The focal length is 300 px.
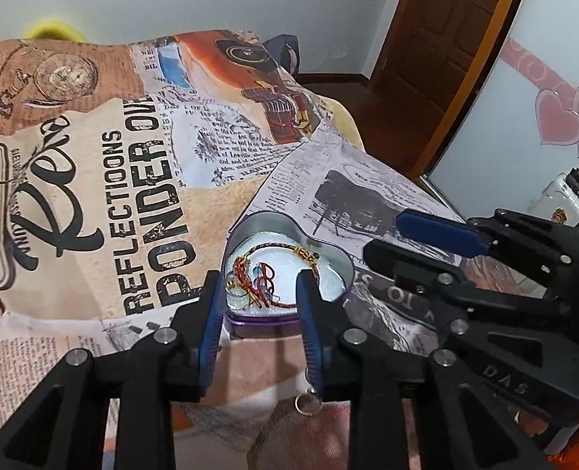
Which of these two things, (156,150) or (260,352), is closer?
(260,352)

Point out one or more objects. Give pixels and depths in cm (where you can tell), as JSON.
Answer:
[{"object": "purple heart-shaped tin", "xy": [340, 261], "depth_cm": 23.0}, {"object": "small gold ring", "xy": [306, 402]}]

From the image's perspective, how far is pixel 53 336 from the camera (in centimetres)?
14.3

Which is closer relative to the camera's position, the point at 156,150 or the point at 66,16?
the point at 156,150

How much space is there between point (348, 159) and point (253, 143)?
0.123 m

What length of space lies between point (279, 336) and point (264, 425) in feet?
0.219

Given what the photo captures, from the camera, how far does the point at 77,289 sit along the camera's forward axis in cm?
18.6

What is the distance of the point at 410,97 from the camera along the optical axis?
1766 mm

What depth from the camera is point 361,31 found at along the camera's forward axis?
1.673 m

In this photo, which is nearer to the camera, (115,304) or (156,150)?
(115,304)

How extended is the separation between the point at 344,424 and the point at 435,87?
196.7 centimetres

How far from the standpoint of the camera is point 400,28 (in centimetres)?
158.5

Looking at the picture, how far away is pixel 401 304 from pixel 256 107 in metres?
0.340

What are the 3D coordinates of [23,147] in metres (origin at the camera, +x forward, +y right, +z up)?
(0.277, -0.364, 0.110)

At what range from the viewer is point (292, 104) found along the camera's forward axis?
465mm

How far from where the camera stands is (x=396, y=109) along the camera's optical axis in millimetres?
1904

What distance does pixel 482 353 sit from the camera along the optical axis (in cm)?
7.9

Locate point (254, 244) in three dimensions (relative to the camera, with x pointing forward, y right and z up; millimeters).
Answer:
(235, -27, -7)
